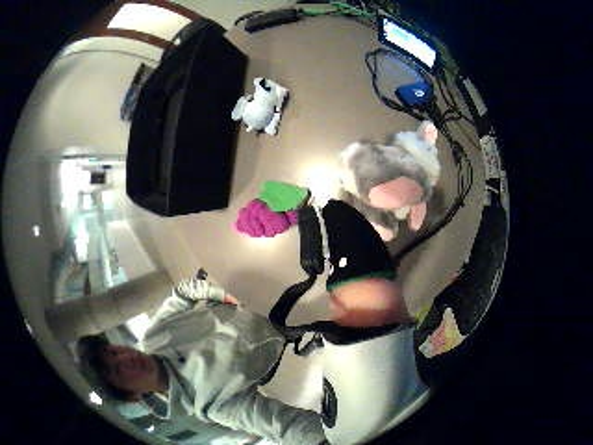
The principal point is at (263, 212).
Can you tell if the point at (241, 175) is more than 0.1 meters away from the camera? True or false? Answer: true
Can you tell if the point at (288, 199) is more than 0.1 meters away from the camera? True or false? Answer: true
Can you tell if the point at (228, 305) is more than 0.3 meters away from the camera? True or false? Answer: true
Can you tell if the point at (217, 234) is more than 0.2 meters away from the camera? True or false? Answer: true
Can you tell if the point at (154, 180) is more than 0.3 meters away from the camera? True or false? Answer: true
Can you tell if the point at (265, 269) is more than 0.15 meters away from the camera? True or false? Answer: true
